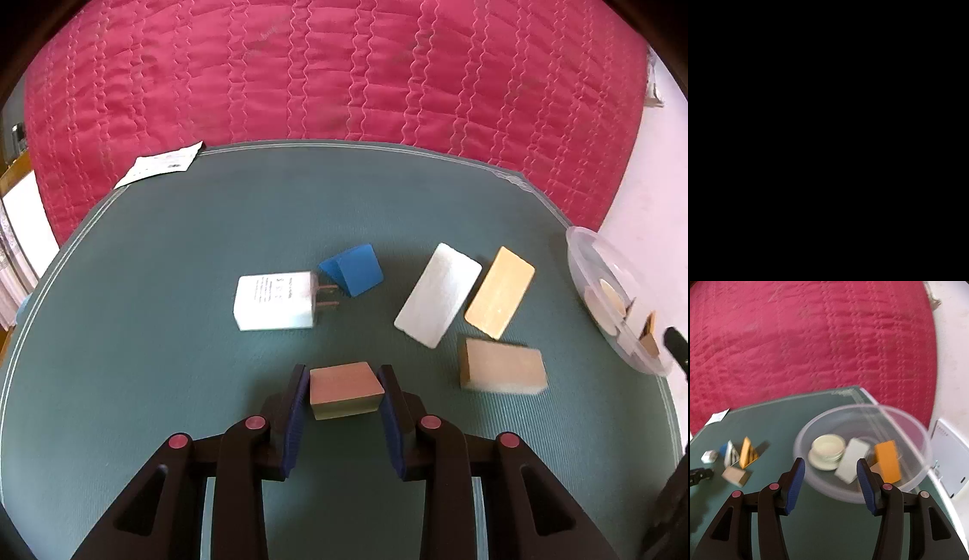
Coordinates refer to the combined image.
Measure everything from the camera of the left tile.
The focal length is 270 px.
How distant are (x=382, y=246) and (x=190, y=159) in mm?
341

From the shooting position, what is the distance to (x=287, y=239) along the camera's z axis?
0.205 m

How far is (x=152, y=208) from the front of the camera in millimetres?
234

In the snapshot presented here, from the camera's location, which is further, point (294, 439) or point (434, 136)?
point (434, 136)

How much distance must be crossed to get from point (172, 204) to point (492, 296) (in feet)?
1.067

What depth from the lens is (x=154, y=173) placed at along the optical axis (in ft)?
0.956

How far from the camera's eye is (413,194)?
279 mm

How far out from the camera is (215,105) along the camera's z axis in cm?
31.3

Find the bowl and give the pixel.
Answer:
(579, 263)

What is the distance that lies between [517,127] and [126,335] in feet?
2.223

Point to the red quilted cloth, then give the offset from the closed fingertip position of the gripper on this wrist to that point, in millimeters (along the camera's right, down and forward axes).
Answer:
(344, 73), offset (-2, -404, 180)

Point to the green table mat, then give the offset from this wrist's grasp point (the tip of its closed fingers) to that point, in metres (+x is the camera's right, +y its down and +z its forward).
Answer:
[173, 267], offset (-0.137, -0.062, 0.045)

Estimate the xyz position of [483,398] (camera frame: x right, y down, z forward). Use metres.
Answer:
(0.080, 0.056, 0.131)

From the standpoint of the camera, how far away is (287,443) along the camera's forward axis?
2.71 inches

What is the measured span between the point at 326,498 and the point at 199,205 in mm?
280

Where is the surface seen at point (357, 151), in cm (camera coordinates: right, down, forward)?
(1.7, -23.1, 35.9)

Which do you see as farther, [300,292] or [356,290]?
[356,290]

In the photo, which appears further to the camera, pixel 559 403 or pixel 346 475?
pixel 559 403

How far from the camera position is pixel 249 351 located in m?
0.140

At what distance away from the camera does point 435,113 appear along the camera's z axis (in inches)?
14.54
